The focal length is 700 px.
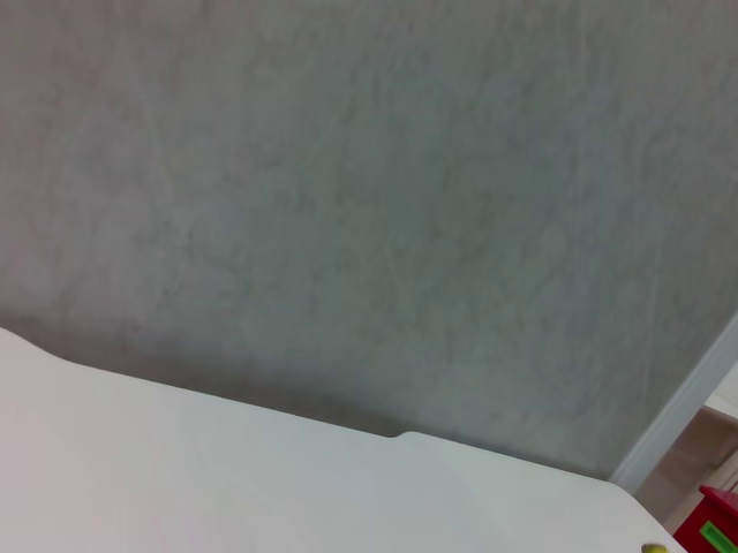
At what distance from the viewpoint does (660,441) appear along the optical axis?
2.946ft

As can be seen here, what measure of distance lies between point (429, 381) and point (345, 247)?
199 millimetres

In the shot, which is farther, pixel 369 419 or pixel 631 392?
pixel 631 392

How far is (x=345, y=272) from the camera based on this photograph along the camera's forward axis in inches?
22.71

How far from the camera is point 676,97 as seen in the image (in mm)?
618

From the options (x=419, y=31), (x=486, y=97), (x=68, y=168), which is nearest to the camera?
(x=68, y=168)

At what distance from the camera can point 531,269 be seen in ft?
2.176

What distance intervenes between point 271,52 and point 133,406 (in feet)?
0.827

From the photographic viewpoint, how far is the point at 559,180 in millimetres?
618

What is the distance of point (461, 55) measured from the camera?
0.512 m

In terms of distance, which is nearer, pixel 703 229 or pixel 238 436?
pixel 238 436

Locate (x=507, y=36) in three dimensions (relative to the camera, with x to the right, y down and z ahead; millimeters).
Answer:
(107, -179, 519)

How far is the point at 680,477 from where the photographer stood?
2078 millimetres

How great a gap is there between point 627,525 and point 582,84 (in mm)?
512

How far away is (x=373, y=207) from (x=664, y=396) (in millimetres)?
513

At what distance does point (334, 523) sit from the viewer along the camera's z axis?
19.48 inches

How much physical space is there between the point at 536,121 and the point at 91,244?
1.162 feet

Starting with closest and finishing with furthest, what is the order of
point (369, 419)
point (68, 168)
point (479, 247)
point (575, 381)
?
1. point (68, 168)
2. point (479, 247)
3. point (369, 419)
4. point (575, 381)

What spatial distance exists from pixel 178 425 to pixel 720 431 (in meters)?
1.958

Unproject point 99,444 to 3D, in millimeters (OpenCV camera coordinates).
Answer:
(-158, 99, 427)

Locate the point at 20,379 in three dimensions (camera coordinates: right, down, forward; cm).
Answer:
(-20.9, 6.1, 43.5)

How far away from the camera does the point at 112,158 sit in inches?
17.53

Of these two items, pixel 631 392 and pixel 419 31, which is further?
pixel 631 392
